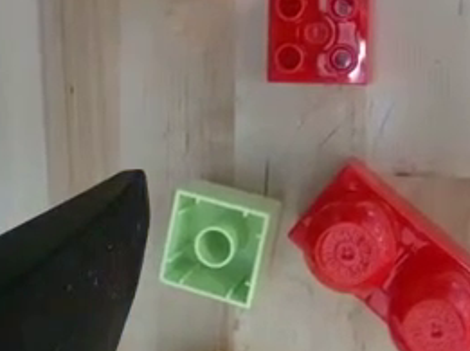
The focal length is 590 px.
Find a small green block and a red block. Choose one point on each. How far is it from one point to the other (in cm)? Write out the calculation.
Small green block: pixel (222, 233), depth ≈ 19.0 cm
Red block: pixel (317, 11), depth ≈ 18.0 cm
Offset across the image ≈ 7.6 cm
Depth offset = 19.0 - 18.0 = 1.0 cm
Total distance = sqrt(offset across the image^2 + depth offset^2) = sqrt(7.6^2 + 1.0^2) = 7.7 cm
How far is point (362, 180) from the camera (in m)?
0.182
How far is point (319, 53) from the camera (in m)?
0.181
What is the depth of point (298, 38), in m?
0.182
